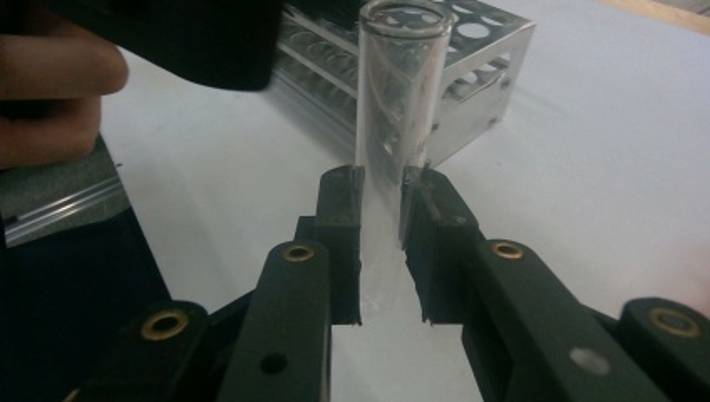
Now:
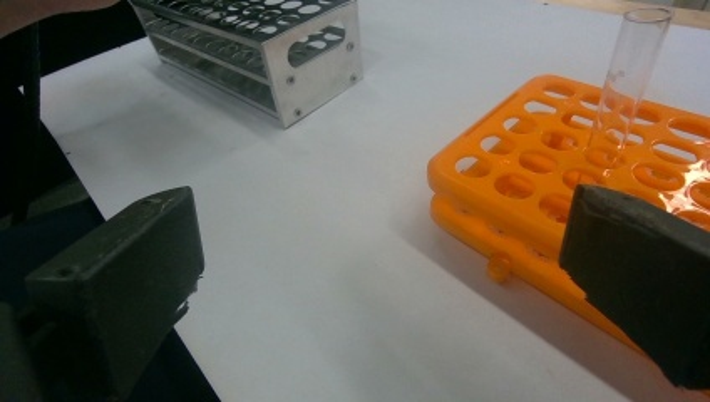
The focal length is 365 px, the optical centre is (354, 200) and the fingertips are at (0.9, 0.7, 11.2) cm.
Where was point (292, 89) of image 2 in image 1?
[432, 137]
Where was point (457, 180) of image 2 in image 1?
out of view
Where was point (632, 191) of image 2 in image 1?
out of view
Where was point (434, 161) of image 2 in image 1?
out of view
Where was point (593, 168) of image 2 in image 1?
out of view
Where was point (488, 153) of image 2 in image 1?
out of view
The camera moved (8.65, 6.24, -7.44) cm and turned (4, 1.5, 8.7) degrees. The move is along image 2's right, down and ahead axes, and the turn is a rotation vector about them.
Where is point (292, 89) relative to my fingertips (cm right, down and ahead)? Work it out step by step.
In image 1: (432, 137)
Lens distortion: small
With the camera's turn undone = (432, 137) rotated by (-4, -1.5, -8.7) degrees = (413, 153)
Parallax in x = 413 - 292 = 121 px
Pixels from centre = 413 - 354 = 59 px
Depth = (focal length * move right - pixels from centre * move ahead) / parallax = (365 * 8.65 - 59 * (-7.44)) / 121 = (3157.25 - (-438.96)) / 121 = 3596.21 / 121 = 29.7 cm
Right of the camera = (x - centre x) * depth / focal length = (292 - 354) * 29.7 / 365 = -5.0 cm
Down from the camera = (y - centre y) * depth / focal length = (89 - 200) * 29.7 / 365 = -9.0 cm
From the fingertips = (right, down, depth) - fingertips = (-5.0, -9.0, 29.7) - (0.9, 0.7, 11.2) = (-5.9, -9.7, 18.5) cm
Would the fingertips close on that exact spot? no
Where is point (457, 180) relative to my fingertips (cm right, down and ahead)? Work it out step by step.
In image 1: out of view, so can't triangulate
Depth ≈ 17.9 cm
Right of the camera = (x - centre x) * depth / focal length = (457 - 354) * 17.9 / 365 = 5.1 cm
Down from the camera = (y - centre y) * depth / focal length = (180 - 200) * 17.9 / 365 = -1.0 cm
From the fingertips = (right, down, depth) - fingertips = (5.1, -1.0, 17.9) - (0.9, 0.7, 11.2) = (4.2, -1.7, 6.7) cm
Would the fingertips close on that exact spot? no
